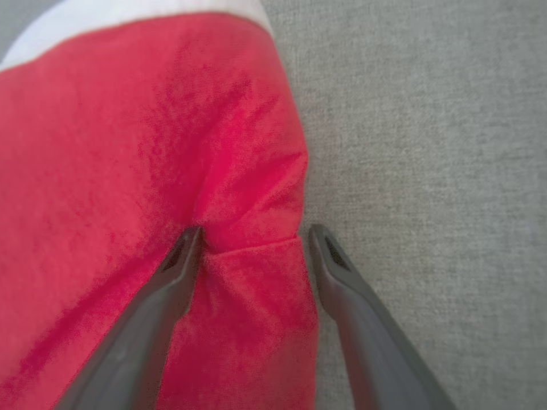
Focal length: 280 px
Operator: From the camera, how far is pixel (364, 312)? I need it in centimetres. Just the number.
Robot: 7.3
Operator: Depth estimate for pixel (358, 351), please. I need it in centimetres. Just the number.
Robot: 6.7
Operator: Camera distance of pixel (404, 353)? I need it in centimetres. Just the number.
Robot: 6.1
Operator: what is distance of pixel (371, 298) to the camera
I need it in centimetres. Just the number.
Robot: 7.7
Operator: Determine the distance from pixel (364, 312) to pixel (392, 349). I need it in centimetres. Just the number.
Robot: 1.2
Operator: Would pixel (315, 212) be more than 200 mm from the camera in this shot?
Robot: no
